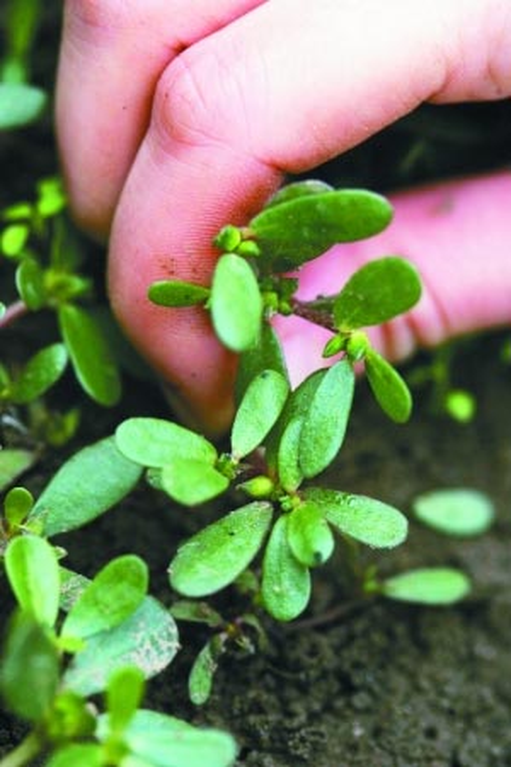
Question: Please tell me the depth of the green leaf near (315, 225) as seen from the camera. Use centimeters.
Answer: Approx. 20.9 centimeters.

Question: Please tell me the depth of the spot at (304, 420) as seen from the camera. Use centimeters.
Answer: Approx. 21.3 centimeters.

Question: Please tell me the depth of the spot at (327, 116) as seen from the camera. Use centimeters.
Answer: Approx. 21.9 centimeters.

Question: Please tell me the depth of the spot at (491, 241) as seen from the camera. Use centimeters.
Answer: Approx. 26.9 centimeters.

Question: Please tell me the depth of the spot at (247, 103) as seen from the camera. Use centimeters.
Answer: Approx. 21.7 centimeters.

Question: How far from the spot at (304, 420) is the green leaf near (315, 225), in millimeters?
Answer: Approx. 24 millimeters.

